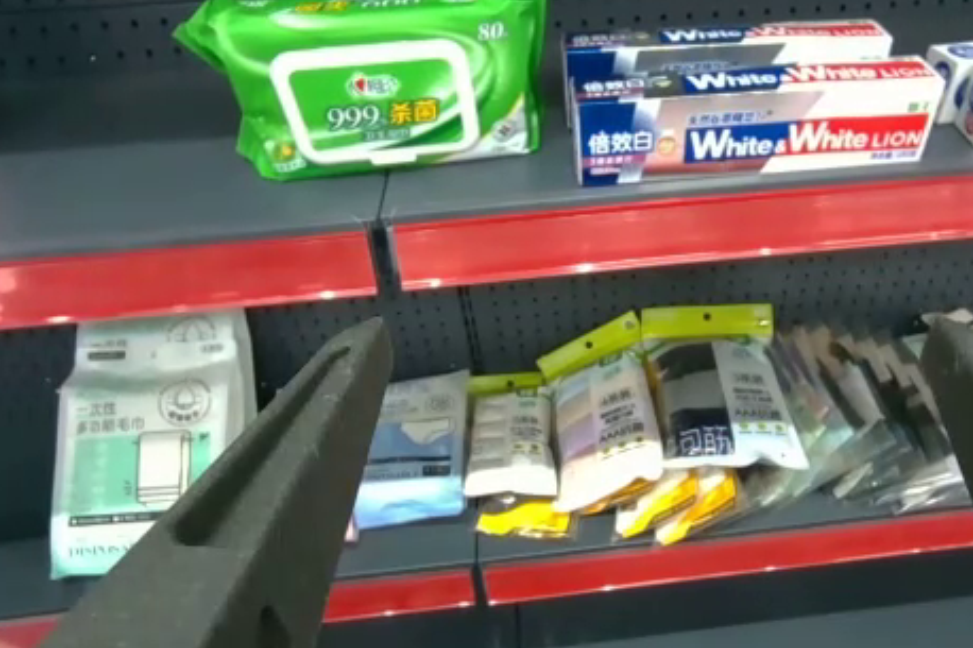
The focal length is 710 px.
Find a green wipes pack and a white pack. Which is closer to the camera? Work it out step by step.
Green wipes pack: pixel (381, 73), depth ≈ 42.0 cm
White pack: pixel (508, 438), depth ≈ 77.4 cm
Compare the depths: 42.0 < 77.4
Answer: green wipes pack
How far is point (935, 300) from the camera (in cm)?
88.7
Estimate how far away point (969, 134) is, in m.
0.471
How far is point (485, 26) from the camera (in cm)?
41.5
